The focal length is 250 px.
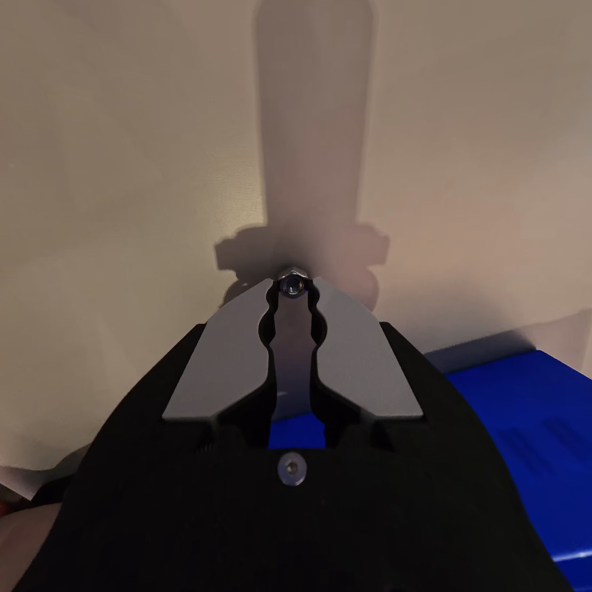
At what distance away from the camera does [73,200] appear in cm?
12.3

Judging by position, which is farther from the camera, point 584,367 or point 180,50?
point 584,367

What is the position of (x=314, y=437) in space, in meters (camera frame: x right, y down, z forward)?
(0.014, 0.105, 0.183)

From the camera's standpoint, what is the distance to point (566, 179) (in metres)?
0.13

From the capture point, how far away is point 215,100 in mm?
108

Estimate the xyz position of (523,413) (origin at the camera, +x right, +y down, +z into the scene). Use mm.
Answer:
(135, 70, 148)

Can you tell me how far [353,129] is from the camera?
0.380 feet

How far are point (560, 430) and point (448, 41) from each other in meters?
0.20

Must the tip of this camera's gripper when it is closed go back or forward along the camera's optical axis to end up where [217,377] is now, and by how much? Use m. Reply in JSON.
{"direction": "back", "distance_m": 0.071}

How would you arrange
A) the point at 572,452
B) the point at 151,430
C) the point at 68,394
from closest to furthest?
the point at 151,430 < the point at 572,452 < the point at 68,394

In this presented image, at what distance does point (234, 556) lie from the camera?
0.04 m

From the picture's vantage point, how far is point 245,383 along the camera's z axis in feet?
0.24

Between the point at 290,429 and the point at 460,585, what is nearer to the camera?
the point at 460,585

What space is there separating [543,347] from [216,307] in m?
0.24

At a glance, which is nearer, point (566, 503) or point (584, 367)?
point (566, 503)

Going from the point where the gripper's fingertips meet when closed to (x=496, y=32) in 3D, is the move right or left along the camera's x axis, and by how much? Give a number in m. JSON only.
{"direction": "right", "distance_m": 0.084}

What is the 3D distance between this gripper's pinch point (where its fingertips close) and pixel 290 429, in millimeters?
124

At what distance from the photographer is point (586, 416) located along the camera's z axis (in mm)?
135

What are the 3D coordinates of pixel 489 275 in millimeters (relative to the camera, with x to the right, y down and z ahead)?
(121, -13, 155)

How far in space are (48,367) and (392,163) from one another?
0.818 feet

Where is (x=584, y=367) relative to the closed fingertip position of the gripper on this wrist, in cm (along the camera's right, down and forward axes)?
(23.0, 6.3, 5.2)

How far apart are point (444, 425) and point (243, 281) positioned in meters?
0.12

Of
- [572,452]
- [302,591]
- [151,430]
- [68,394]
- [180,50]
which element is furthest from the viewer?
[68,394]

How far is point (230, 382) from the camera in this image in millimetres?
73

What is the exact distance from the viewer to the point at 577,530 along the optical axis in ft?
0.33

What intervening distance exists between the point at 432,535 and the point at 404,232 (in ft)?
0.43

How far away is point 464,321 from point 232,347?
0.532 ft
